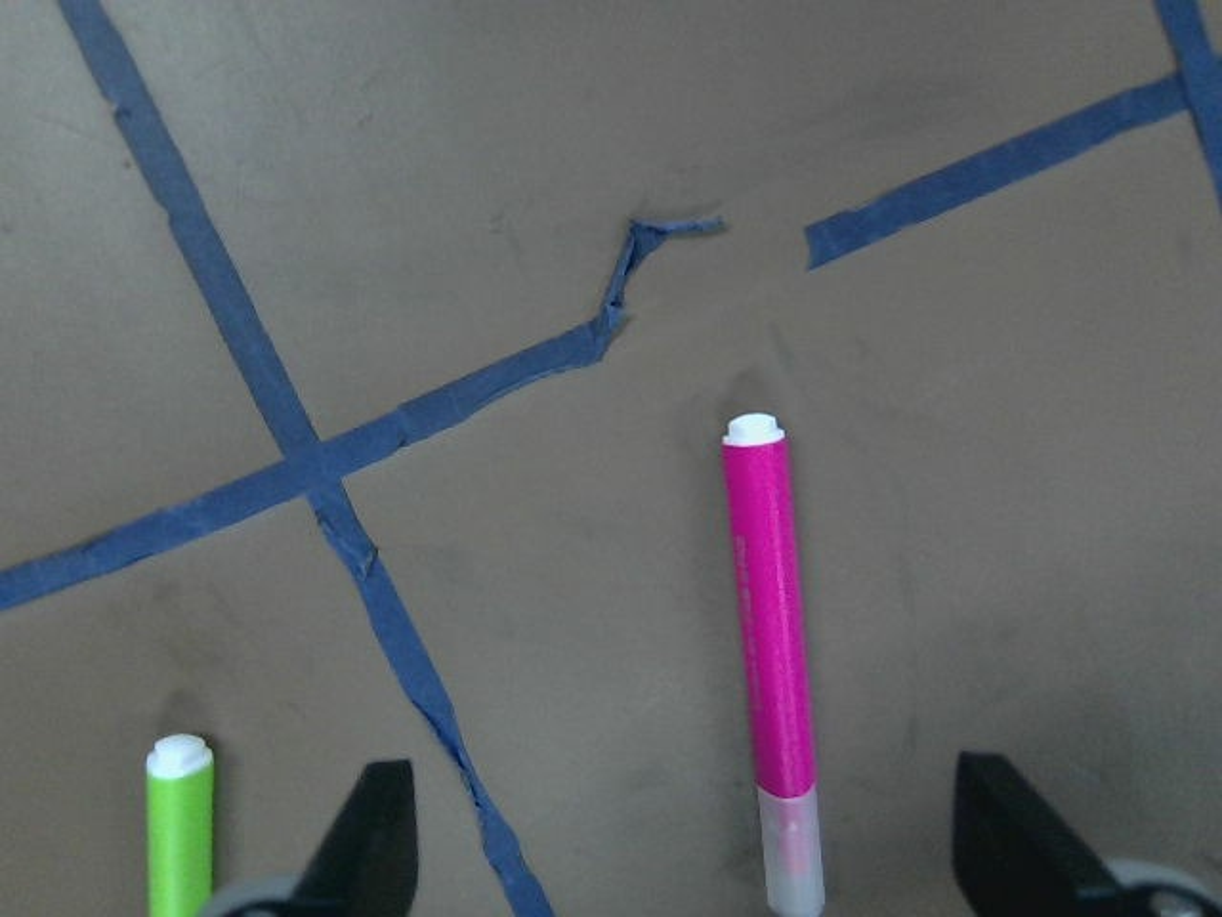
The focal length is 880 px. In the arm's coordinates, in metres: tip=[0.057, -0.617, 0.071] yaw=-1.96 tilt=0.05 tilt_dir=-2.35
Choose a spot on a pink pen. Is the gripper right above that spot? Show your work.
Pink pen: pixel (753, 447)
Going straight down, the gripper lands at: (650, 652)
Error right in the image ≈ 0.025 m
Error up in the image ≈ 0.055 m
Image right, in the arm's axes = (cos(yaw), sin(yaw)) = (cos(-1.96), sin(-1.96)) = (-0.379, -0.925)
Image up, in the arm's axes = (-sin(yaw), cos(yaw)) = (0.925, -0.379)
Move = error right · image right + error up · image up = 0.025 · (-0.379, -0.925) + 0.055 · (0.925, -0.379) = (0.041, -0.044) m
Goal = tip + move = (0.057, -0.617) + (0.041, -0.044) = (0.098, -0.661) m
Length of the move = √(0.041² + (-0.044)²) = 0.060 m
Lined up (within 0.02 m)? 0.060 ≥ 0.02, so no
